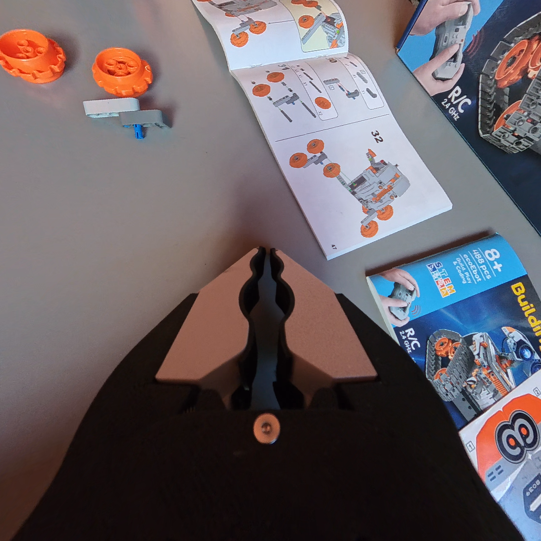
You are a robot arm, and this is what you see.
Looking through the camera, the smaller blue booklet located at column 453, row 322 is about 15.6 cm away.
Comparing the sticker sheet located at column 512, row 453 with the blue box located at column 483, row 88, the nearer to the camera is the sticker sheet.
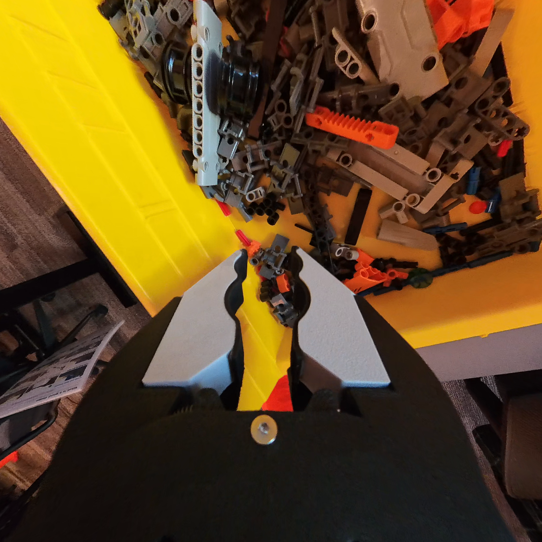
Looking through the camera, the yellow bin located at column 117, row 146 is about 12.3 cm away.
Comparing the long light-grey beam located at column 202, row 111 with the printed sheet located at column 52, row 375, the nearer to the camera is the long light-grey beam.
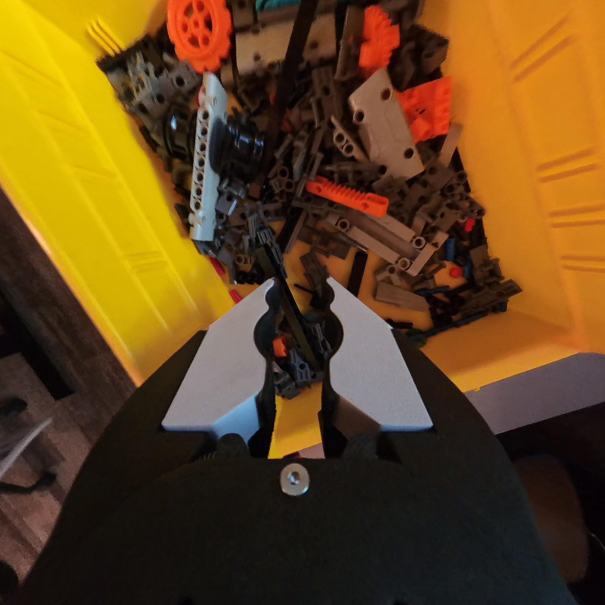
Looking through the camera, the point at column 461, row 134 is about 15.5 cm away.
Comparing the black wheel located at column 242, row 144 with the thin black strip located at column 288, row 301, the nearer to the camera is the black wheel.
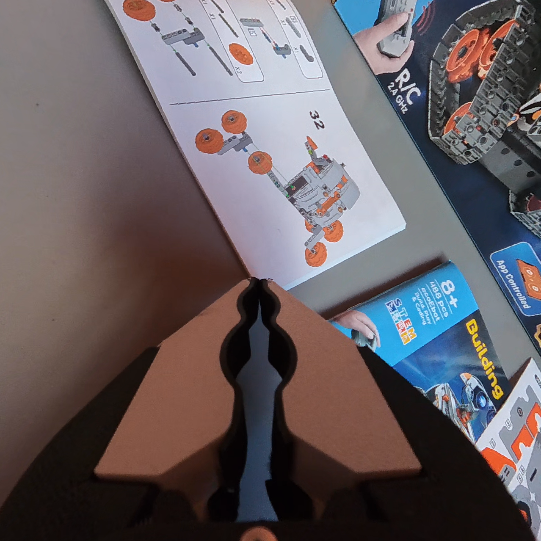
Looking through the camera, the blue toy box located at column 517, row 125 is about 22.0 cm away.
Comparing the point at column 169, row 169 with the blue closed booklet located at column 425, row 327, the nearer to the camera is the point at column 169, row 169.
